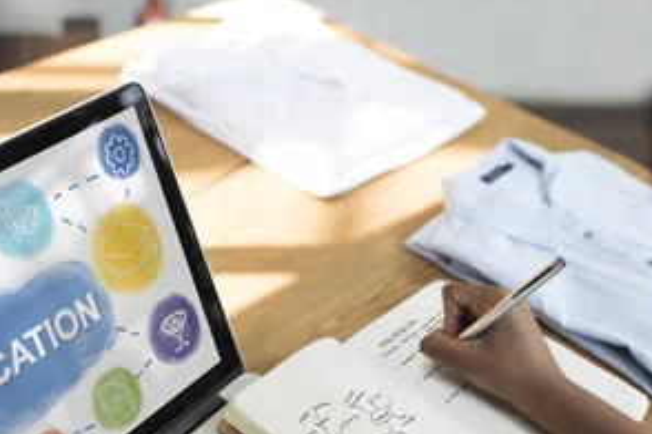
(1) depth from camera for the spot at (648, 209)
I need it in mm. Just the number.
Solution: 1077
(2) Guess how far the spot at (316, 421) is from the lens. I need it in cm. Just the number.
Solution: 80.7
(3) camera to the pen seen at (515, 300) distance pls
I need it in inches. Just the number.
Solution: 33.7
